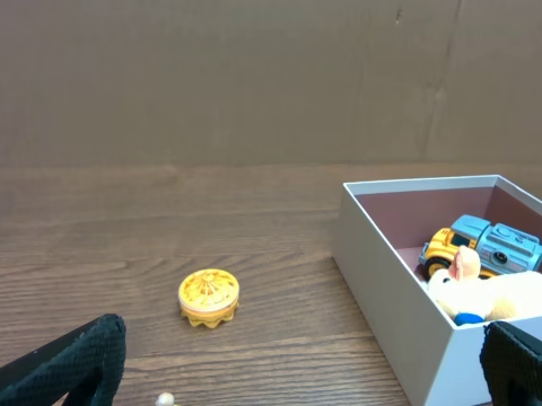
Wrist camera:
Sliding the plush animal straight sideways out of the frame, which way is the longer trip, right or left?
Left.

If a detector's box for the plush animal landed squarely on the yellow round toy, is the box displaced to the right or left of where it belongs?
Left.

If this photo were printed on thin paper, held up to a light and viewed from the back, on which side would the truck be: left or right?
Left.

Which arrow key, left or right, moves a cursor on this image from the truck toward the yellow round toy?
Left.

